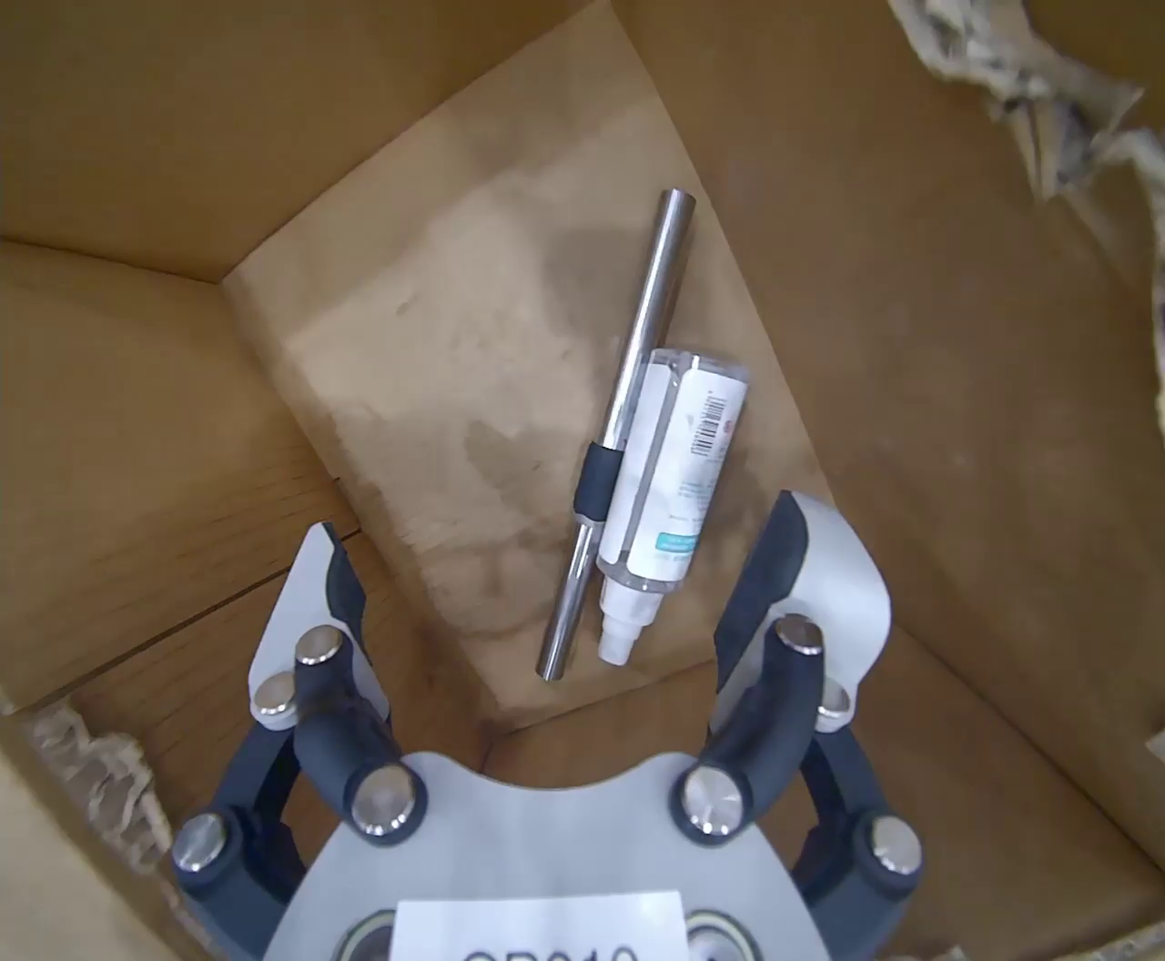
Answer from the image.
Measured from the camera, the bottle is 6 inches away.
